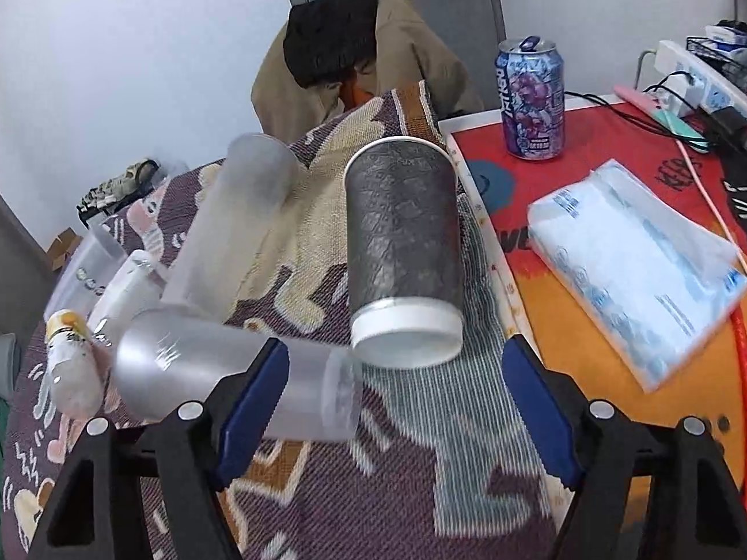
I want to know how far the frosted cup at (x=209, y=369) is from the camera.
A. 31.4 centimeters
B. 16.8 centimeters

B. 16.8 centimeters

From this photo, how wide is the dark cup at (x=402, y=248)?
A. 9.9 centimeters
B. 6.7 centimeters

B. 6.7 centimeters

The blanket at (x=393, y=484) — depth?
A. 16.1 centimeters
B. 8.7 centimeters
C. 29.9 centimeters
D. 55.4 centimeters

A. 16.1 centimeters

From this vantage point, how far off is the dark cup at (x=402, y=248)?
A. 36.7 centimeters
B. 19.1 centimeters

B. 19.1 centimeters

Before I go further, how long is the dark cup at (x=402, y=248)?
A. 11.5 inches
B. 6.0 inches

B. 6.0 inches

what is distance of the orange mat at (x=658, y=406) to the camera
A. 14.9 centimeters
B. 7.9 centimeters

A. 14.9 centimeters

